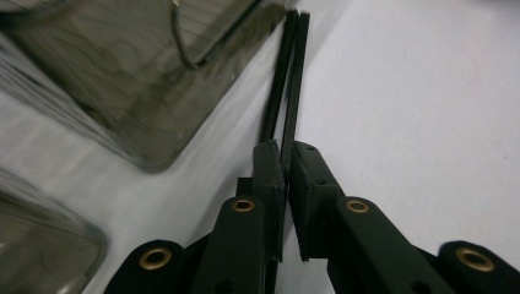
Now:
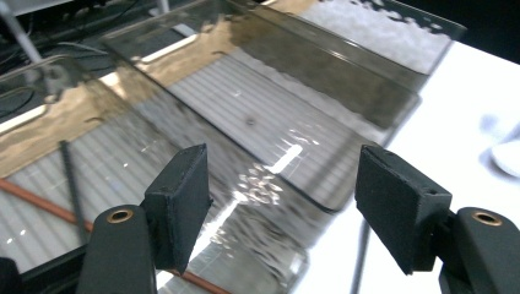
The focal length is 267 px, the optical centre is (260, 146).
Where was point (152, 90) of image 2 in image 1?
out of view
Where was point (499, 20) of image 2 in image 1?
out of view
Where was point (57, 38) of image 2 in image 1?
out of view
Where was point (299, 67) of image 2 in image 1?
out of view
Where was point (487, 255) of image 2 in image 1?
on the gripper
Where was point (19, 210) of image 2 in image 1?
out of view
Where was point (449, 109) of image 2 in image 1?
out of view
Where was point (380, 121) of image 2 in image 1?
out of view
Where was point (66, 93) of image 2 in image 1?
out of view
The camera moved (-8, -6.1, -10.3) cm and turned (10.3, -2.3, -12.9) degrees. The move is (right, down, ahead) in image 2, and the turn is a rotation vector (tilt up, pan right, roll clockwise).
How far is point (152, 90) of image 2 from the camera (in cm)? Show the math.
Same point in image 1: out of view, so can't triangulate
Depth ≈ 22.6 cm
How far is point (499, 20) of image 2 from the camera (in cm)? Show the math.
Same point in image 1: out of view, so can't triangulate
Depth ≈ 53.9 cm
